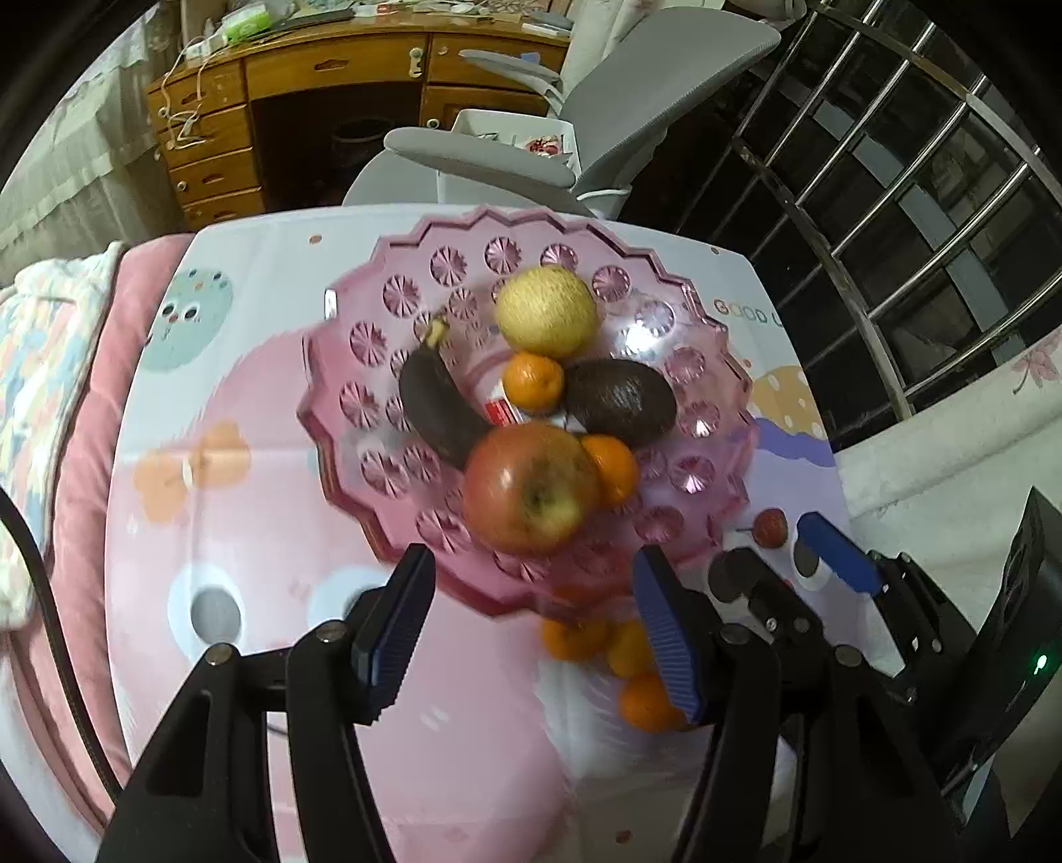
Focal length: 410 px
Q1. Width of the apple at column 532, row 486 please. Measure in inches. Return JSON.
A1. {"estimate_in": 2.4}

Q2. Grasp planning: width of the yellow round fruit at column 547, row 313? Measure in inches. Return JSON.
A2. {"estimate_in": 2.4}

Q3. Is the dark round fruit at column 768, row 526 nearer the camera than the apple at column 532, row 486, or is it the reverse? Return JSON.
A3. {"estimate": "apple"}

Q4. What's the camera's distance to the yellow round fruit at column 547, row 313? Measure in inches. Return JSON.
A4. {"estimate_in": 8.9}

